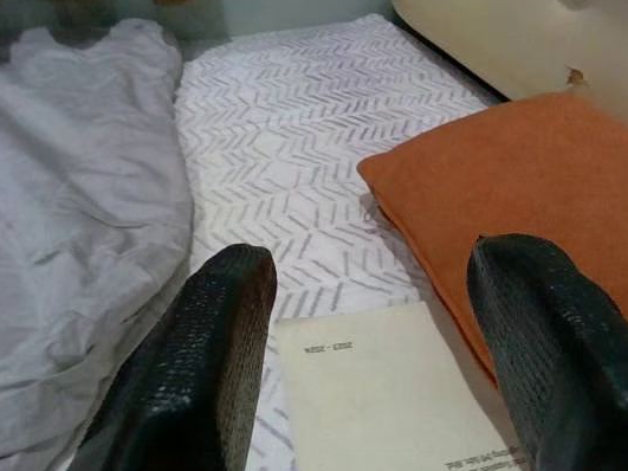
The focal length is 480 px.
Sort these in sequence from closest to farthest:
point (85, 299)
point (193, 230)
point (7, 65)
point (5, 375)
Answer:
point (5, 375) → point (85, 299) → point (193, 230) → point (7, 65)

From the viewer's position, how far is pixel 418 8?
30.37 inches

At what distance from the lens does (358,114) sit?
0.64m

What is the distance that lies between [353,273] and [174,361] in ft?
1.22

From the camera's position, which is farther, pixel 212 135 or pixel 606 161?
pixel 212 135

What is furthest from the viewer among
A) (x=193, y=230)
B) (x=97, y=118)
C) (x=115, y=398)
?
(x=97, y=118)

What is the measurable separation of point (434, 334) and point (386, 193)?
132 mm

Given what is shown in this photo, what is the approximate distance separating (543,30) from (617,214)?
31.0cm

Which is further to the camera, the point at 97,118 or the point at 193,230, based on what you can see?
the point at 97,118

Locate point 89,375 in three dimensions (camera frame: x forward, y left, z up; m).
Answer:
(0.339, 0.154, -0.096)

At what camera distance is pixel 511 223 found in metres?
0.33

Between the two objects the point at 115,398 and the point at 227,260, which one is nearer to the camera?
the point at 115,398

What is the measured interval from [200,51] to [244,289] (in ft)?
2.68

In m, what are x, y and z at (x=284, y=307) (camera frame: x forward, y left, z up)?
(0.407, 0.025, -0.060)

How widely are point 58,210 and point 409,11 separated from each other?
0.63 m

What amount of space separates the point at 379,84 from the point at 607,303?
2.201 ft

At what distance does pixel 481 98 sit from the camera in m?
0.65

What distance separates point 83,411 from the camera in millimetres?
335

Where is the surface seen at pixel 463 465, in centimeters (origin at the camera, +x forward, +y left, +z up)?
(30.1, -9.4, -14.5)

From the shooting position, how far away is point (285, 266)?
442 millimetres

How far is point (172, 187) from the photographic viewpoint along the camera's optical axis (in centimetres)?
51.1

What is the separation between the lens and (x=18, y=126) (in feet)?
1.97

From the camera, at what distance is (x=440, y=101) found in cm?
65.0
